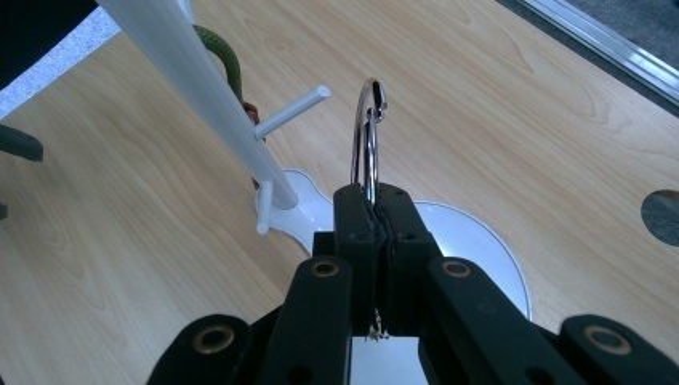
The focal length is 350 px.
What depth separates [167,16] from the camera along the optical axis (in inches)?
4.39

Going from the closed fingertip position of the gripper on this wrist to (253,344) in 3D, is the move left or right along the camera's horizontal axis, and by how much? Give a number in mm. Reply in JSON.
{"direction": "left", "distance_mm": 23}

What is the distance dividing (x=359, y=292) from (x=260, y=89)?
1.084 feet

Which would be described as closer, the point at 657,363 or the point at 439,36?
the point at 657,363

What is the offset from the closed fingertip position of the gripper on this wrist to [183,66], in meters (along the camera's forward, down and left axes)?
(0.018, -0.054, 0.067)

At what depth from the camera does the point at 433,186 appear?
320 millimetres

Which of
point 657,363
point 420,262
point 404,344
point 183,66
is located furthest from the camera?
point 404,344

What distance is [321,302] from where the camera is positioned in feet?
0.204

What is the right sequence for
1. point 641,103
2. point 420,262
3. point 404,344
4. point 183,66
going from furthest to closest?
1. point 641,103
2. point 404,344
3. point 183,66
4. point 420,262

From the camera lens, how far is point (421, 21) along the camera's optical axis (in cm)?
37.6

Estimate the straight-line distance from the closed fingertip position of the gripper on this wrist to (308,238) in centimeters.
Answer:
19.7

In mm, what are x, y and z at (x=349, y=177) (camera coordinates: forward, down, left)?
(331, -14, -10)

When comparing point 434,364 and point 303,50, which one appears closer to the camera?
point 434,364

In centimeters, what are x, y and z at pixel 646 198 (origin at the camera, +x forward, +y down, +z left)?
(30.0, 0.5, -26.7)

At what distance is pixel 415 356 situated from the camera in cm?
26.8

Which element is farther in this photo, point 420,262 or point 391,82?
point 391,82

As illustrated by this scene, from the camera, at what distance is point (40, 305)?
322 millimetres

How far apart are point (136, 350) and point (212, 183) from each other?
0.526 feet

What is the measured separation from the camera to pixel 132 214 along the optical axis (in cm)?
34.0

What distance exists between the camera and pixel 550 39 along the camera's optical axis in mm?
354

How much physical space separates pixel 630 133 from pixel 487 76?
0.138m

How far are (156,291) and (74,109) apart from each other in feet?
0.765

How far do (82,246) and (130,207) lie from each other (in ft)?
0.187

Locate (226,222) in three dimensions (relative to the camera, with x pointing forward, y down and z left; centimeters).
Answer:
(32.9, 2.8, 10.6)

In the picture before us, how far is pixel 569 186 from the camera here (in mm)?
309

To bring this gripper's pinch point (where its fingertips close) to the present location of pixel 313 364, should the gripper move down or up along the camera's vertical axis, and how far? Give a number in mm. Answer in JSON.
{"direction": "down", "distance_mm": 18}

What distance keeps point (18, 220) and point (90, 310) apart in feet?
0.429
